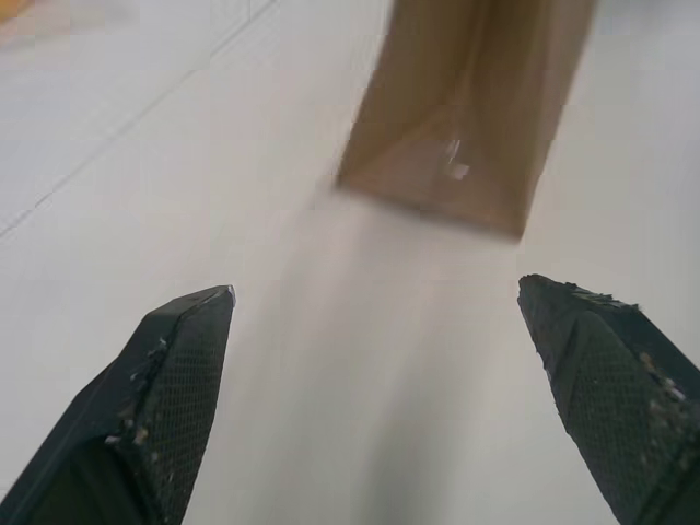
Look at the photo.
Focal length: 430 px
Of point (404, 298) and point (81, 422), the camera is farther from point (404, 298).
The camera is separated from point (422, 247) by 22 cm.
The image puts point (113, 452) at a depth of 6 cm.
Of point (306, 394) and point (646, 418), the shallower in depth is point (646, 418).
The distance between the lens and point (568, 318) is 8 cm.
